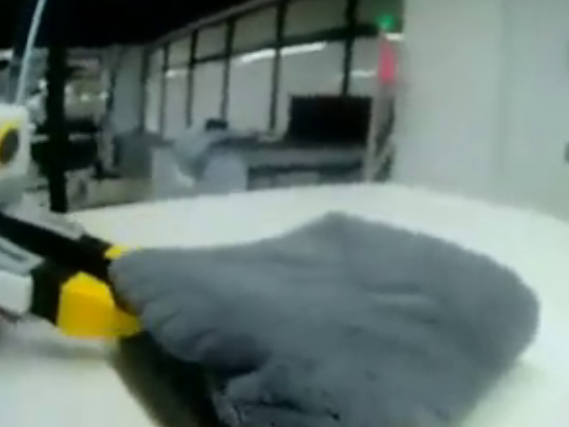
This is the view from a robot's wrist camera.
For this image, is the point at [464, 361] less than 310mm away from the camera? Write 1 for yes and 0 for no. 1
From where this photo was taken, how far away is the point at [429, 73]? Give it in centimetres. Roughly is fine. 243cm, roughly.
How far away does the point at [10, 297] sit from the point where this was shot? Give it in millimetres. Looks like 178mm.
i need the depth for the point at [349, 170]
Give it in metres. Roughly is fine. About 2.64m from the camera.
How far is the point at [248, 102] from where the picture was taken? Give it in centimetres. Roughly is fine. About 466cm from the camera.
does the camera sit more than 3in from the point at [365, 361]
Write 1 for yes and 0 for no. 1
